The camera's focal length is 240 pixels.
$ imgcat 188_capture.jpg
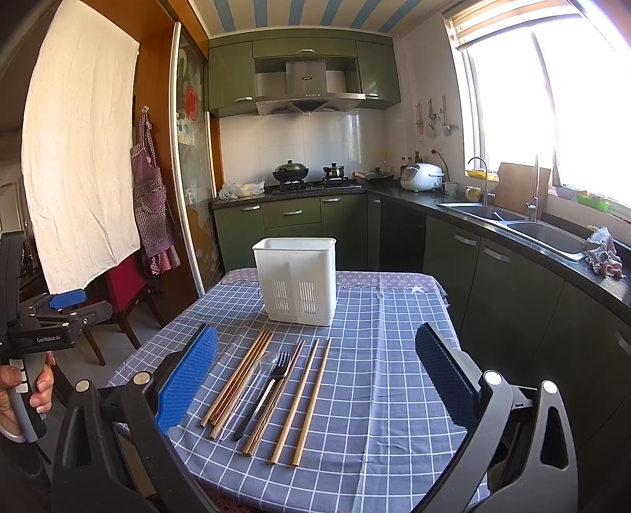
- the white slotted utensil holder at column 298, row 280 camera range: 42.5cm.
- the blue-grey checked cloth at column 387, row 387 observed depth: 30.3cm.
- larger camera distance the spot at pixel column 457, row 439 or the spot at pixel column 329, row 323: The spot at pixel column 329, row 323.
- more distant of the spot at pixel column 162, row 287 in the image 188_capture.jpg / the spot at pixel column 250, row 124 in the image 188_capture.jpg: The spot at pixel column 250, row 124 in the image 188_capture.jpg.
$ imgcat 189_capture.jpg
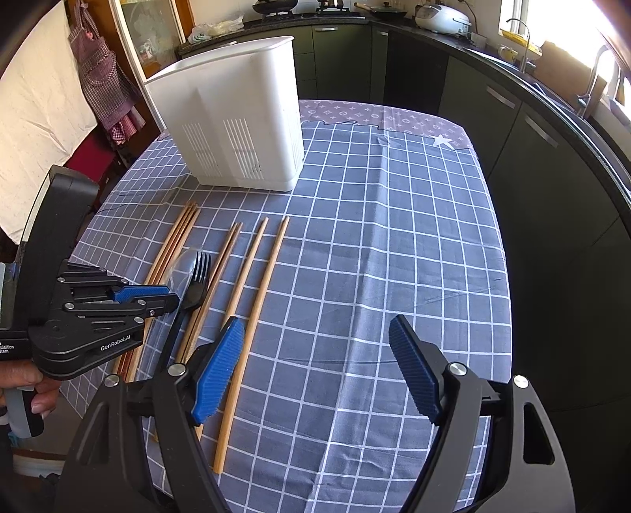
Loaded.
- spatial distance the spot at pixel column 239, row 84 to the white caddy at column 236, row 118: 3.6cm.
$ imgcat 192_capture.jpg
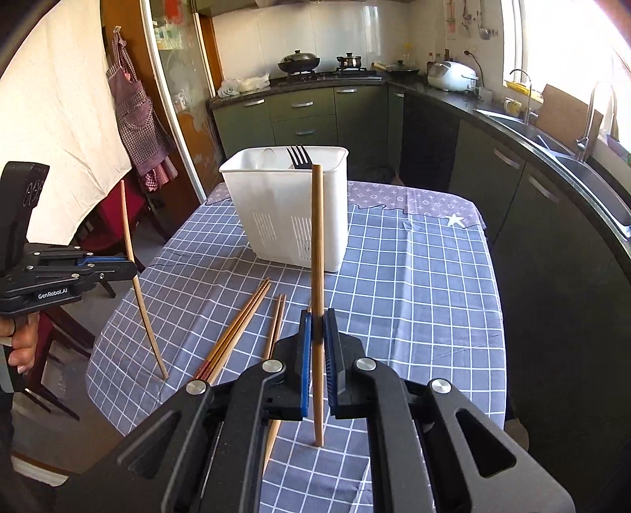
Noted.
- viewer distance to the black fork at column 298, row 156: 27.5cm.
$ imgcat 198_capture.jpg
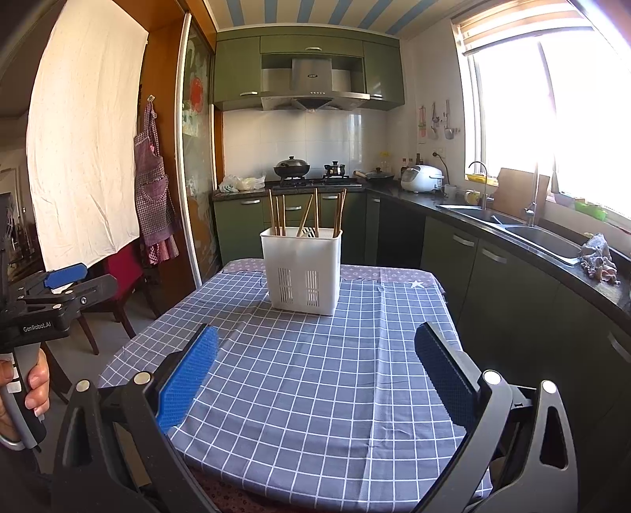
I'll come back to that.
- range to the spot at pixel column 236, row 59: 149.4cm.
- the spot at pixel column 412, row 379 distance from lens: 30.1cm.
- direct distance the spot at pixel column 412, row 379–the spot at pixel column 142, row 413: 34.3cm.
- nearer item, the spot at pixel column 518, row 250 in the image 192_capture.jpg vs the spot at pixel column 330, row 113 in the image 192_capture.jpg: The spot at pixel column 518, row 250 in the image 192_capture.jpg.
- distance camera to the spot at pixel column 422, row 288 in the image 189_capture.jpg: 19.3cm.
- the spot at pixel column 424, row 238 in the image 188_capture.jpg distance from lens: 118.9cm.
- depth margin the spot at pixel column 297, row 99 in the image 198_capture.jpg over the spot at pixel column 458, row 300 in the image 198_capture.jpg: 83.3cm.
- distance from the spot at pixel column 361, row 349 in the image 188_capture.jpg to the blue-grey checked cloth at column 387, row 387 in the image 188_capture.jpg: 9.0cm.
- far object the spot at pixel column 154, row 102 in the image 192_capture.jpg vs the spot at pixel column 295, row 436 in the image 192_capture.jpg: The spot at pixel column 154, row 102 in the image 192_capture.jpg.
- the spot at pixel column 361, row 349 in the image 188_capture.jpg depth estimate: 38.4cm.
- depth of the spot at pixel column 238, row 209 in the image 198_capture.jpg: 187.4cm.
